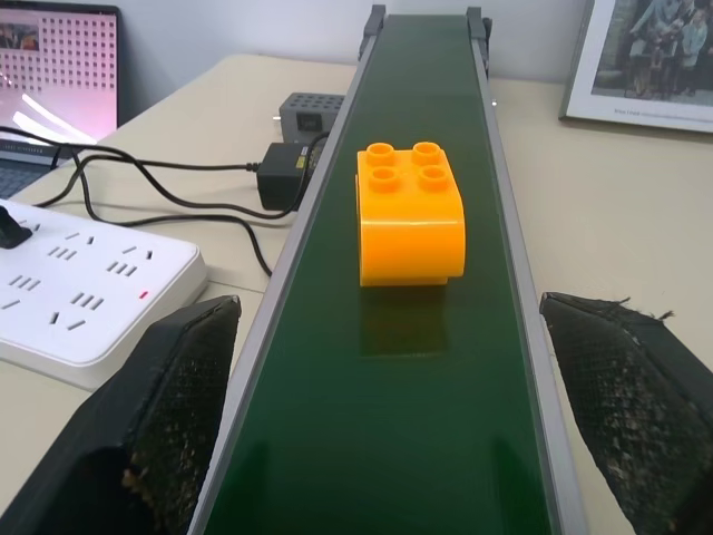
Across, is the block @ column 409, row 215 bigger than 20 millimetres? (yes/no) Yes
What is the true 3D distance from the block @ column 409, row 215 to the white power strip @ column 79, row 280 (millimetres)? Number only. 204
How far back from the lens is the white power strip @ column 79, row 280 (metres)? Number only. 0.246
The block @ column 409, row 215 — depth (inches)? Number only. 5.4
